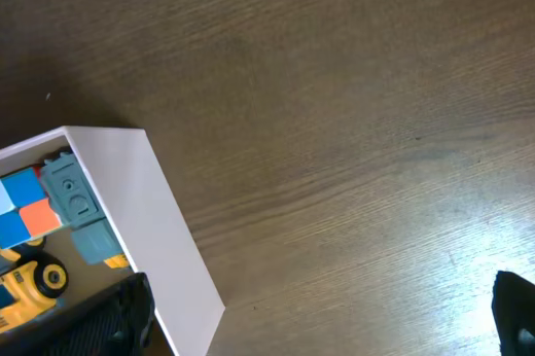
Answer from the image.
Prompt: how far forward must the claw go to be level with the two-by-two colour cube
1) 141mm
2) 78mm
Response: 1) 141mm

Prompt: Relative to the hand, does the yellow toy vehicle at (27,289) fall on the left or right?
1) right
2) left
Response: 2) left

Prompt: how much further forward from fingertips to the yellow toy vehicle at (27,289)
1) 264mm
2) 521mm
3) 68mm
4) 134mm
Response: 4) 134mm

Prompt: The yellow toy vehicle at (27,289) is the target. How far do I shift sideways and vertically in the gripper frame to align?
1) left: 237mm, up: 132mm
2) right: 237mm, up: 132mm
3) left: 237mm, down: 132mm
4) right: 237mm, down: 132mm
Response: 3) left: 237mm, down: 132mm

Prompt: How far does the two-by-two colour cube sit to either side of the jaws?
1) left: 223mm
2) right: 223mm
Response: 1) left: 223mm

